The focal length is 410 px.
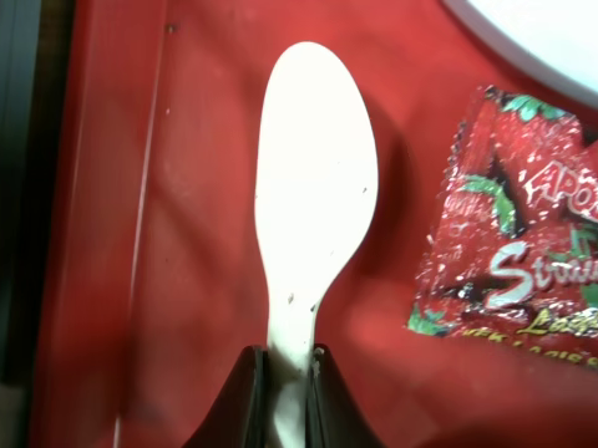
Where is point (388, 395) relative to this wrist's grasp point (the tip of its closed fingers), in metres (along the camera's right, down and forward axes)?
(0.025, 0.008, 0.005)

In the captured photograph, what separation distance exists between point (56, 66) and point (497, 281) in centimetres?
11.9

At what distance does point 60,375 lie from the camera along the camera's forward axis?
9.1cm

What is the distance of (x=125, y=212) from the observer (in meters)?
0.103

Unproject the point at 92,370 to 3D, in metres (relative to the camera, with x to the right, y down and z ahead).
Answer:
(-0.050, 0.036, 0.097)

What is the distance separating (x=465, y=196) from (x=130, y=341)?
3.53 inches

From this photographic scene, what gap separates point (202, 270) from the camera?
0.103 metres

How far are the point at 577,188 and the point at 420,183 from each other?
0.033 meters

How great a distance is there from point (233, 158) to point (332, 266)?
38 millimetres

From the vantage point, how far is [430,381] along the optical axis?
0.100 meters

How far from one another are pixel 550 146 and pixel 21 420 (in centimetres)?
13.3

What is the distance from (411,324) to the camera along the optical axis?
0.089 meters

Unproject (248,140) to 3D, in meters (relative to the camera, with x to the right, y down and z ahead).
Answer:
(-0.013, -0.021, 0.103)

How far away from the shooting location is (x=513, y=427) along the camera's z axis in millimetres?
98

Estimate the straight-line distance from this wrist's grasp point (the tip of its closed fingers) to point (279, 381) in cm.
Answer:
0.7

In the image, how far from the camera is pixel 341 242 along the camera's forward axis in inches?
3.54

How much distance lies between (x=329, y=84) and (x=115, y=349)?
3.33 inches

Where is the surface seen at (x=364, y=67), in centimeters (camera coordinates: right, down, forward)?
(1.6, -3.9, 10.1)

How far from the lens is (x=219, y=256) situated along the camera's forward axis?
0.103 metres

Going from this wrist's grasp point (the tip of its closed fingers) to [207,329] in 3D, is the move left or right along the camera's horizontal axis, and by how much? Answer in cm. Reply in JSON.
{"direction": "left", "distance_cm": 2.1}

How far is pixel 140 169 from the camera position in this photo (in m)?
0.105
